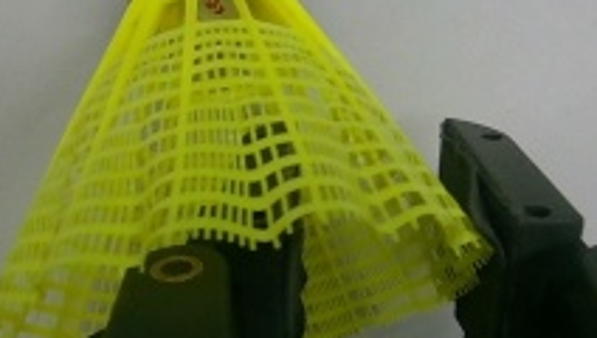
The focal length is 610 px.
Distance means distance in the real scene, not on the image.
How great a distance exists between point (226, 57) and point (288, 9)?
13 millimetres

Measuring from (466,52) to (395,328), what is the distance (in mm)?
58

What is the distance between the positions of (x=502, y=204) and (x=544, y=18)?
0.071 m

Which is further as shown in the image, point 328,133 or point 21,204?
point 21,204

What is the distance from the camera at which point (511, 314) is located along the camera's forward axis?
0.250 feet

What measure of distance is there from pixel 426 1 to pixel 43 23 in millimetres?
75

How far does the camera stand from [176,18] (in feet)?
0.274

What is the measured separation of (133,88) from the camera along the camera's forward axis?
3.01 inches

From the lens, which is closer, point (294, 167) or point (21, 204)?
point (294, 167)

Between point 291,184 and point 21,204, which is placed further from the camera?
point 21,204

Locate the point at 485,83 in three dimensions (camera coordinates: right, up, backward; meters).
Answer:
(0.039, 0.018, -0.126)

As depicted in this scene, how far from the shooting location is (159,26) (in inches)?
3.29

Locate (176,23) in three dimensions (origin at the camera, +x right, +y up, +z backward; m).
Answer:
(-0.016, 0.019, -0.083)

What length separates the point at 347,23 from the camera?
12.4 cm

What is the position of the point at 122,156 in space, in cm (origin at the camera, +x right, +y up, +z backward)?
(-2.0, 0.1, -7.2)

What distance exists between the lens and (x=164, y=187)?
0.070m

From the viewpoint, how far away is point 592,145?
126 mm

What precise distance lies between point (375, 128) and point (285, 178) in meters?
0.013

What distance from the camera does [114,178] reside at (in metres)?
0.072

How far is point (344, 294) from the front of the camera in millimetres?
93
